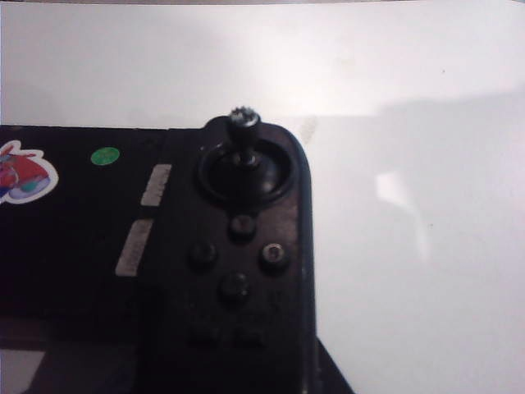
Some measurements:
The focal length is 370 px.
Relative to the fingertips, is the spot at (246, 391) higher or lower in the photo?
lower

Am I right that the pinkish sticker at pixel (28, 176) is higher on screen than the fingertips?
yes

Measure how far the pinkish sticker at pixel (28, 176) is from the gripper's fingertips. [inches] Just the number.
3.8

